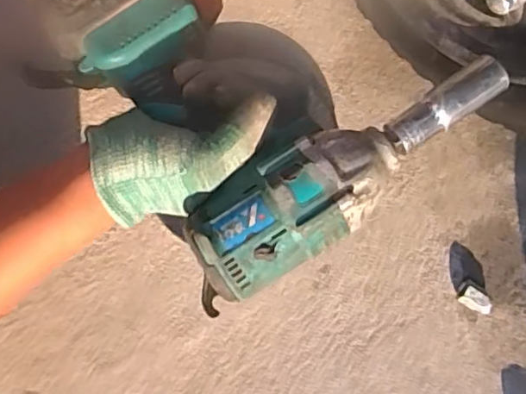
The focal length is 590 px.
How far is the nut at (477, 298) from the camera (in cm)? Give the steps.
Edges: (458, 289), (492, 308)
Actual span ~ 3.5 cm
Span in pixels = sqrt((492 - 458)**2 + (308 - 289)**2) = 39 px
Distance = focal length * actual span / span in pixels = 590 * 3.5 / 39 = 52.9 cm
